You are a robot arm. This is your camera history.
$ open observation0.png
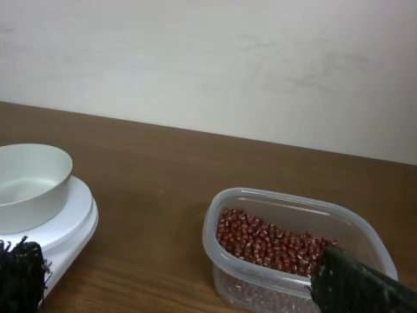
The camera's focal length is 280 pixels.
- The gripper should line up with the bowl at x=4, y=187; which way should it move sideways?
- left
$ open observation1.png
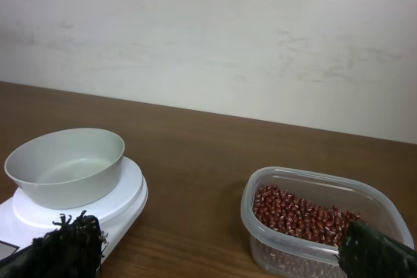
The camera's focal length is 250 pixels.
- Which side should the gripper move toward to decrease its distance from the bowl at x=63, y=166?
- left
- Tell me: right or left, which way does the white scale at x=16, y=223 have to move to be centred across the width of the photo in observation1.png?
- right
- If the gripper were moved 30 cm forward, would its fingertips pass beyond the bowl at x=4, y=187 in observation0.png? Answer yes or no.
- yes
